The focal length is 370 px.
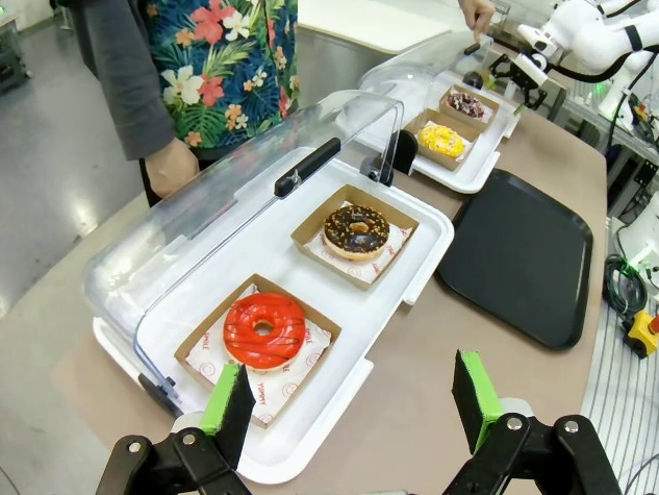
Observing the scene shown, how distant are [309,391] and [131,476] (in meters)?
0.339

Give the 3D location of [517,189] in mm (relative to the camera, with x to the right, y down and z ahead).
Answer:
(374, -120, 681)

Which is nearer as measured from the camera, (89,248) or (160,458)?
(160,458)

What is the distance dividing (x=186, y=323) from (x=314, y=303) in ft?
0.535

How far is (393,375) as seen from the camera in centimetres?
42.3

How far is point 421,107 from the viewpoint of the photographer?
0.717 meters

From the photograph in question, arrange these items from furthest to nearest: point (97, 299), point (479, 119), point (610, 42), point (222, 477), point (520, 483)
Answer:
point (479, 119), point (610, 42), point (520, 483), point (97, 299), point (222, 477)

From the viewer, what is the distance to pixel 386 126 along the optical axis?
1.703ft

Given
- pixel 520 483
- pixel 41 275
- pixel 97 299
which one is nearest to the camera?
pixel 97 299

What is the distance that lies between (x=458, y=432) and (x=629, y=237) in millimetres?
755

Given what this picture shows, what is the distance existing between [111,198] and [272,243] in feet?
5.532

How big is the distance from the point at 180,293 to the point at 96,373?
153 mm

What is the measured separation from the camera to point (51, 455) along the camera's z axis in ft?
2.932

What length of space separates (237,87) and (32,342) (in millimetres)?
1350

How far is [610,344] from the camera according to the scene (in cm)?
61.0

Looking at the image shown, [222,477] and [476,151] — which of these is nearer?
[222,477]

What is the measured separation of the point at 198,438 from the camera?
0.091 meters

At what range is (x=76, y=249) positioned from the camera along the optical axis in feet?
4.789

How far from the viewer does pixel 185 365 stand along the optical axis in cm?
38.7

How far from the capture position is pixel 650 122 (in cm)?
100.2

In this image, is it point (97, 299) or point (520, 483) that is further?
point (520, 483)

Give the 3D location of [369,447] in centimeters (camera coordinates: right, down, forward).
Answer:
(4.2, 21.5, 36.4)

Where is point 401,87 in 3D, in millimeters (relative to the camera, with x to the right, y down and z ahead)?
(122, -277, 601)
